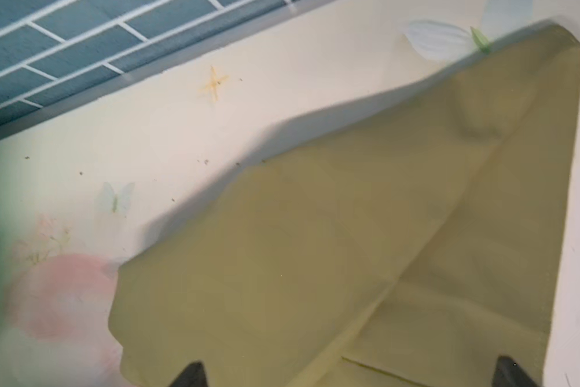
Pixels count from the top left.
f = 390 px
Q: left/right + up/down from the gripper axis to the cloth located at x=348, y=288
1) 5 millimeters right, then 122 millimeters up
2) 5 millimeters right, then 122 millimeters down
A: 2)
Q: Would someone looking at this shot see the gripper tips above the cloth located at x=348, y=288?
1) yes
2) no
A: 2)
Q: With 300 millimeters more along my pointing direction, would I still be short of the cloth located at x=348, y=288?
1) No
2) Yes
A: 1)
